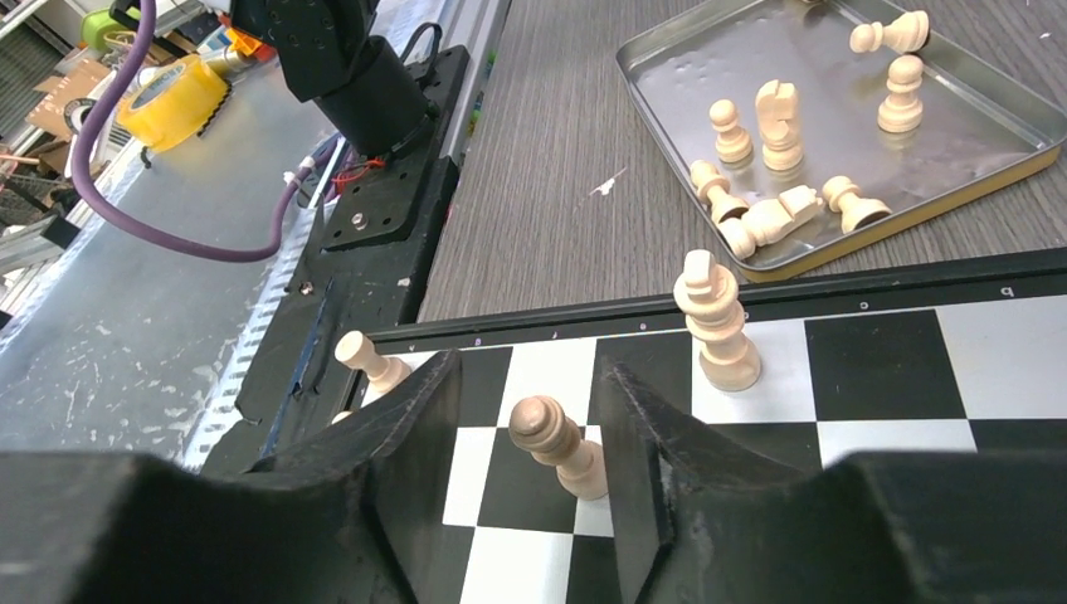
Prompt: Imagine someone sliding the toppled pawn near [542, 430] over to the tray near [735, 44]. Right or left, in the image?
Response: right

Prompt: Horizontally speaking, does the dozen pale beige wooden chessmen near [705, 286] need to move left or right to be in the middle of the image?
Response: left

Prompt: Taking the board near [912, 365] as the reference point, is the dozen pale beige wooden chessmen to the right or to the left in the picture?
Response: left

